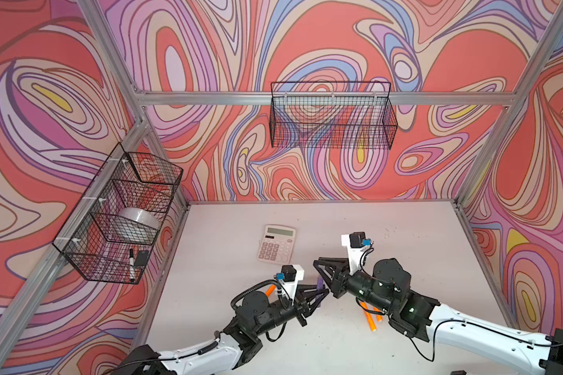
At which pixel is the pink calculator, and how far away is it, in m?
(275, 246), 1.063 m
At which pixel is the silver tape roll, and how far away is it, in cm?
(145, 218), 74.6 cm
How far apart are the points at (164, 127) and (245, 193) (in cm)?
38.3
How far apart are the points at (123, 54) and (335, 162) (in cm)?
74.8
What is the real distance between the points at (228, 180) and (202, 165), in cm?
11.3
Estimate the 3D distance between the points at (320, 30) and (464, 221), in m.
0.931
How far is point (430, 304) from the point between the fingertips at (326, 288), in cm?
26.3
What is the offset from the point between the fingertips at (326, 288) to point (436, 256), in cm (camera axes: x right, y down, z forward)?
42.7, -5.2, 32.4
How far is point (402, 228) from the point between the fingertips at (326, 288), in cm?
55.0
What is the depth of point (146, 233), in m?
0.741
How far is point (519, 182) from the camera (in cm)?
92.3
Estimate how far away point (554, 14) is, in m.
0.777
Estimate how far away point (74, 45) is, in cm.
70.7
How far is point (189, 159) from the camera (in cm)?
111.1
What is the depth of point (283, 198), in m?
1.268
